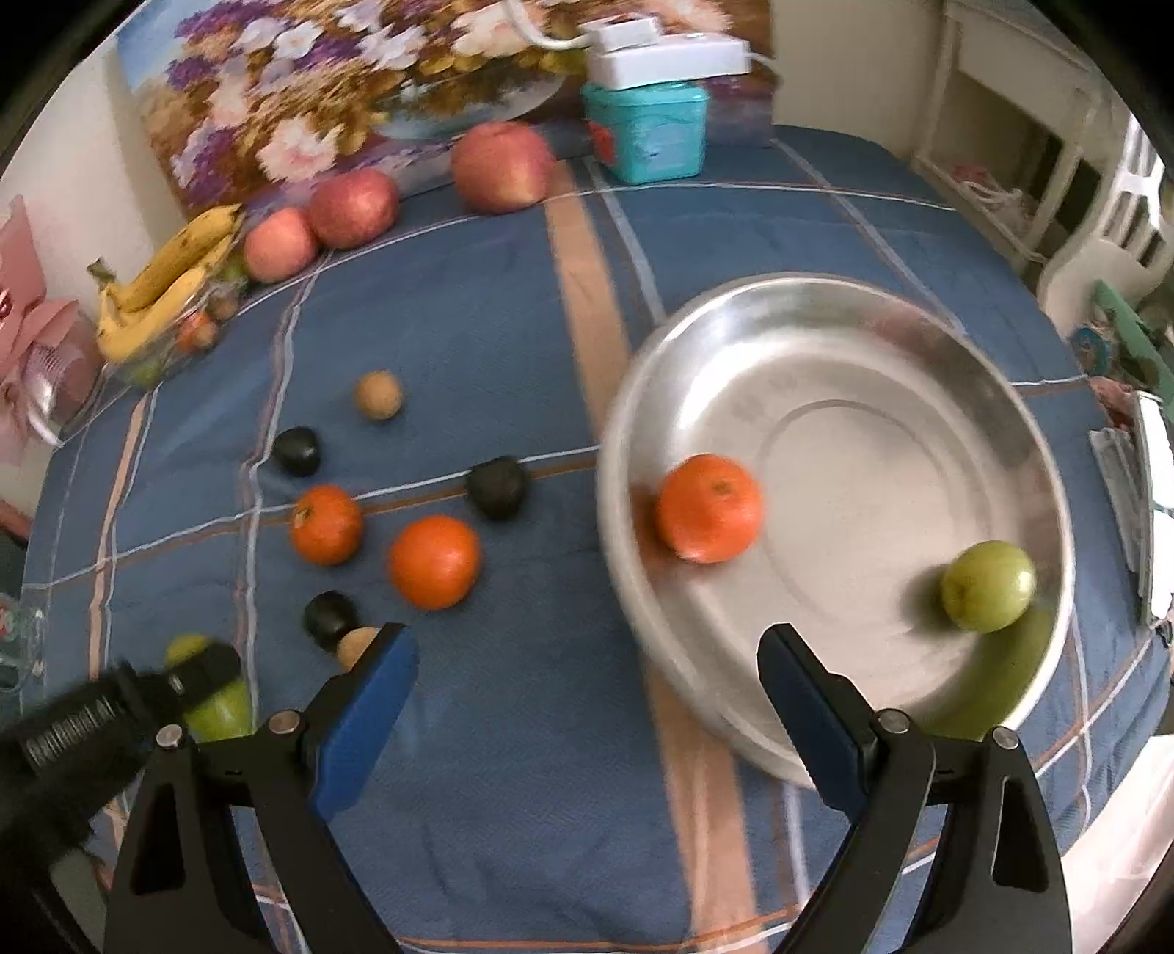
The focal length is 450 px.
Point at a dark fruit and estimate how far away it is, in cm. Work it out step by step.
Pixel: (495, 485)
Edge pixels: (476, 508), (520, 464)
Size in pixels = sqrt((520 - 476)^2 + (508 - 464)^2) = 62 px
Physical size ≈ 2.6 cm
Depth = focal length * physical size / size in pixels = 450 * 2.6 / 62 = 18.9 cm
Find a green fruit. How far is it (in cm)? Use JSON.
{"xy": [221, 707], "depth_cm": 13.2}
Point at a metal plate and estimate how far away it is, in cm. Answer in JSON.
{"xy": [890, 448], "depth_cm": 19.1}
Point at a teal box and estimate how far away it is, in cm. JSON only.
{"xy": [646, 130], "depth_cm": 25.1}
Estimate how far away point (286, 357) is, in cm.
26.0
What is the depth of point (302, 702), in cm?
17.0
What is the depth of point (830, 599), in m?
0.17
